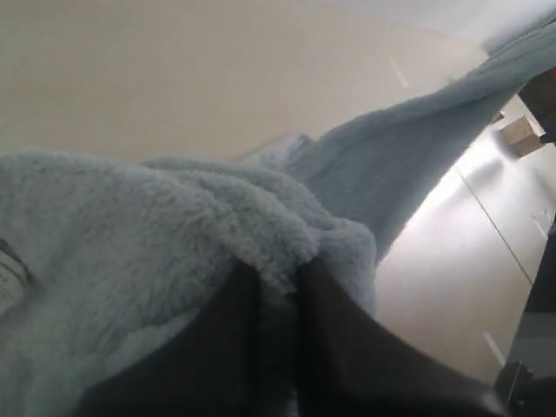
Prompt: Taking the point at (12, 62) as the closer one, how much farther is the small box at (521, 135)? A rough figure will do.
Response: Seen from the camera, the small box at (521, 135) lies further off than the point at (12, 62) by about 37 inches.

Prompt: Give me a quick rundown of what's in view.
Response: A fuzzy cloth, like a towel, fills much of the view, with one part stretched up toward the upper right. It's over a pale, smooth surface, with a small brown blocky object near the right edge. Dark, blurry shapes cover the bottom of the frame.

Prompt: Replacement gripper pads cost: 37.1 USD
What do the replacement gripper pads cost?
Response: The replacement gripper pads cost 37.1 USD.

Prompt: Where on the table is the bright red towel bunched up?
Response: The towel is pale blue-grey, not red.

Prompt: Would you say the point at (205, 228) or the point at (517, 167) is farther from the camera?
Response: Given the point at (205, 228) and the point at (517, 167), the farther one from the lens is the point at (517, 167).

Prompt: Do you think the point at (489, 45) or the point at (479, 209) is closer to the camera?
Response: Between the point at (489, 45) and the point at (479, 209), the one closer to the camera is the point at (479, 209).

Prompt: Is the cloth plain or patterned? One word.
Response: Plain

